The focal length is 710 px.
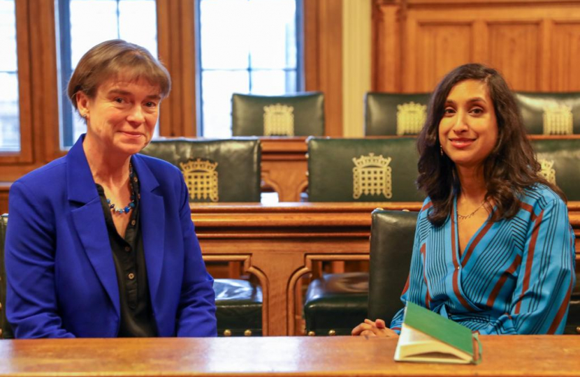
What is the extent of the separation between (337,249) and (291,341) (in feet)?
3.16

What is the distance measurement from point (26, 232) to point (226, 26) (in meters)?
5.06

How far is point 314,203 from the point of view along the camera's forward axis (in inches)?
93.3

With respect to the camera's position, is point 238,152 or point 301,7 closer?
point 238,152

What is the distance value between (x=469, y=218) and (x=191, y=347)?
0.79m

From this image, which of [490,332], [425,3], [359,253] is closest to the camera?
[490,332]

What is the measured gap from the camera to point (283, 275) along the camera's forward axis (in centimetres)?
216

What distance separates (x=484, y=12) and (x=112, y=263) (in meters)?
5.22

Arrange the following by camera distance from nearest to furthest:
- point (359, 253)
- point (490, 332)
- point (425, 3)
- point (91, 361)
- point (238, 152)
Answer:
point (91, 361)
point (490, 332)
point (359, 253)
point (238, 152)
point (425, 3)

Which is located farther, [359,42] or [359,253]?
[359,42]

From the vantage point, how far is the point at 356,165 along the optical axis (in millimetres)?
3223

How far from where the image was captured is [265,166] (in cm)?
430

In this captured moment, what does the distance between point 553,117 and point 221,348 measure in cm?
396

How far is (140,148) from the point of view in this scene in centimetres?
161

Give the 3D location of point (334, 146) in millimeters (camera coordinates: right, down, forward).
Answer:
(203, -194, 3260)

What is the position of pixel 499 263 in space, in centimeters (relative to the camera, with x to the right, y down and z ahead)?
(47, 17, 159)

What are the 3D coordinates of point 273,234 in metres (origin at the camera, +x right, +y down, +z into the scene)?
(-0.05, 0.14, 2.17)

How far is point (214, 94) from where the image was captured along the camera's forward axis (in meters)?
6.41

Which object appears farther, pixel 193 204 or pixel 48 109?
pixel 48 109

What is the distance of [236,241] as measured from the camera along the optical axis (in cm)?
219

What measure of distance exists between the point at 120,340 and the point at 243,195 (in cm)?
206

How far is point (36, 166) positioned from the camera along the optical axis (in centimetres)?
625

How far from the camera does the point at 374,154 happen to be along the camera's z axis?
324 centimetres
